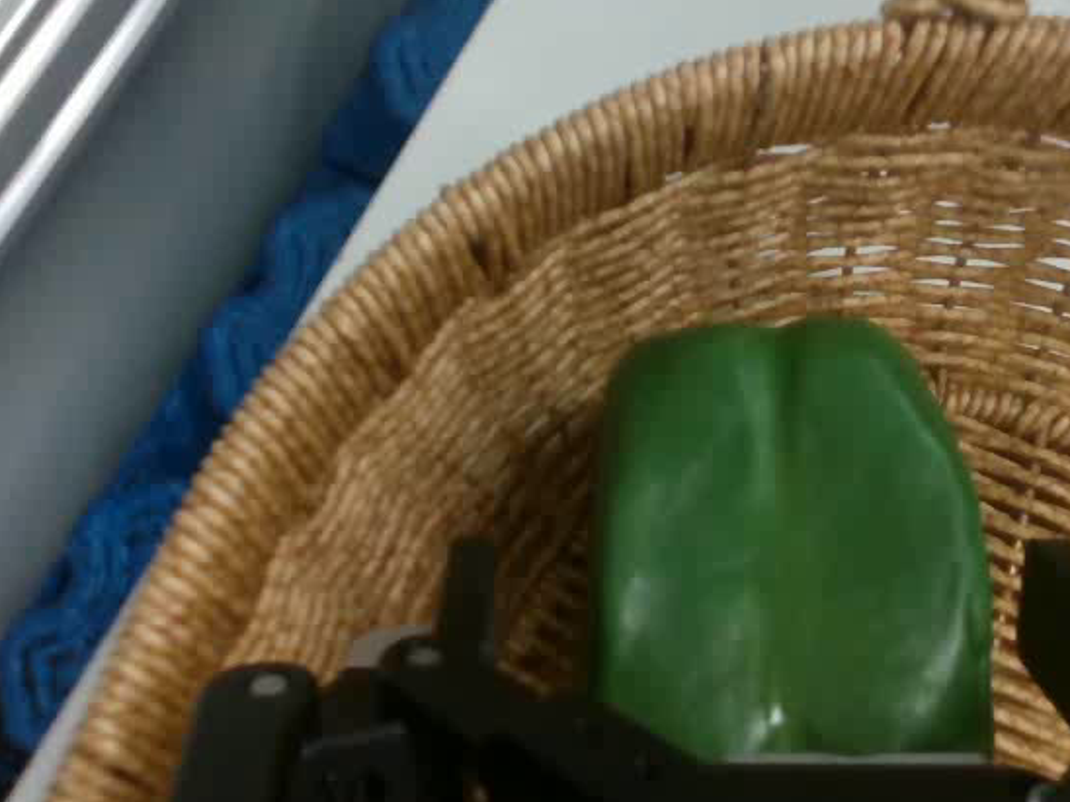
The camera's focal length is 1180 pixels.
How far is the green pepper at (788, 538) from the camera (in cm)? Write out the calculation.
Physical size ≈ 5.7 cm
Opposite edges: (599, 540), (983, 537)
Size in pixels = √((983 − 599)² + (540 − 537)²) = 384 px
Depth = focal length × physical size ÷ size in pixels = 1180 × 5.7 ÷ 384 = 17.5 cm
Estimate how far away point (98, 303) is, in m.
0.518
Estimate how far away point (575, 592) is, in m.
0.239
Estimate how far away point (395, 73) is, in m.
0.531
